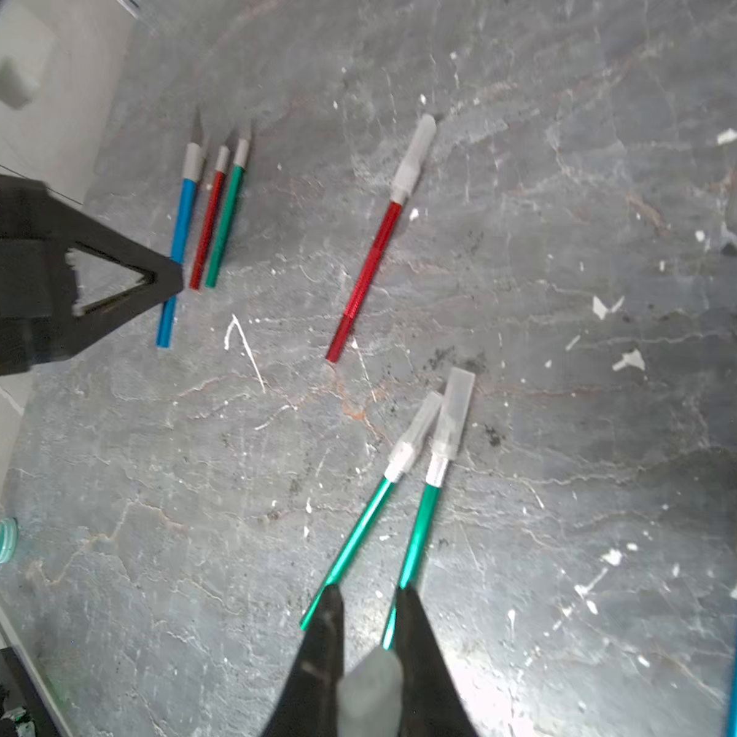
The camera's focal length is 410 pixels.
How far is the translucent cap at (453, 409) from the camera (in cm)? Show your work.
Actual span ≈ 3.9 cm
Edge pixels: (442, 456), (464, 370)
Span in pixels = sqrt((464 - 442)^2 + (456 - 370)^2) = 89 px
Distance = focal length * actual span / span in pixels = 410 * 3.9 / 89 = 18.0 cm
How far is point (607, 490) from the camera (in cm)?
16.5
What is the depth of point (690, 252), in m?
0.16
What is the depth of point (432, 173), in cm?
23.6
